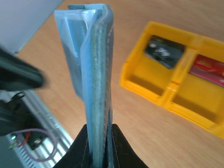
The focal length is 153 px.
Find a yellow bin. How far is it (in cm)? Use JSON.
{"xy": [131, 76], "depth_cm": 43.2}
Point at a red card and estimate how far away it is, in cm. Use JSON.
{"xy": [210, 67], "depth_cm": 36.7}
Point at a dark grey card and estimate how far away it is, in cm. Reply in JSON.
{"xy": [164, 51], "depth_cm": 39.0}
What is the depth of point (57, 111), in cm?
48.5
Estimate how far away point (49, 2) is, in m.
0.634
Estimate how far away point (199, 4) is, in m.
0.429
